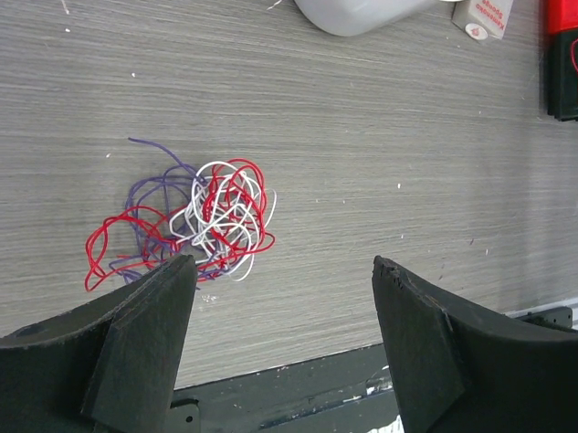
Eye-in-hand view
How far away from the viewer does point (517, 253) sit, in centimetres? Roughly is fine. Depth: 53 cm.
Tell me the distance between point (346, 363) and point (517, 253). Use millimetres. Somewhere around 321 mm.
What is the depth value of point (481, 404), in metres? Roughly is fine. It's about 0.07 m away.
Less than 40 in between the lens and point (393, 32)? yes
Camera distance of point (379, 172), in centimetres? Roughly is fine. 42 cm.
